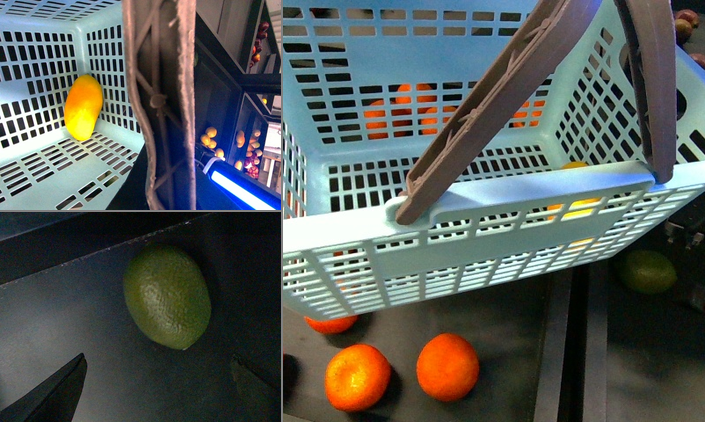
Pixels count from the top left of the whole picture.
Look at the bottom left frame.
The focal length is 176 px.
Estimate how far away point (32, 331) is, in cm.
16.2
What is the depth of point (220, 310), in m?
0.170
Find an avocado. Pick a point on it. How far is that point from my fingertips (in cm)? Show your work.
Where the fingertips would meet: pixel (154, 358), depth ≈ 10.0 cm
Avocado: pixel (167, 297), depth ≈ 11.4 cm
Ahead = object depth - fingertip depth = 11.4 - 10.0 = 1.4 cm
Right of the fingertips ≈ 0.9 cm
Down from the fingertips ≈ -3.7 cm
Straight-line distance = √(ahead² + right² + down²) = √(1.4² + 0.9² + (-3.7)²) = 4.1 cm
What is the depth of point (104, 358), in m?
0.170
